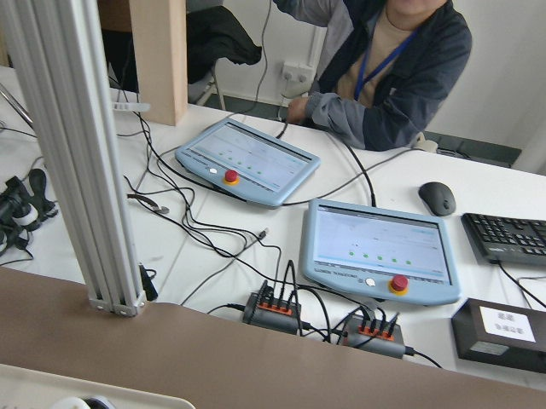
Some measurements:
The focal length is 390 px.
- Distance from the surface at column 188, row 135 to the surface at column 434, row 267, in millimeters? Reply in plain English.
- Approximately 659 millimetres.
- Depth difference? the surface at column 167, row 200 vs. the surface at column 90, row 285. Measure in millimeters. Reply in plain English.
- The gap is 350 millimetres.
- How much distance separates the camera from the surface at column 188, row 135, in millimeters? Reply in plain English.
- Its depth is about 1015 millimetres.
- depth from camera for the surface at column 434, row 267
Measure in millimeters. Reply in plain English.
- About 732 millimetres from the camera.
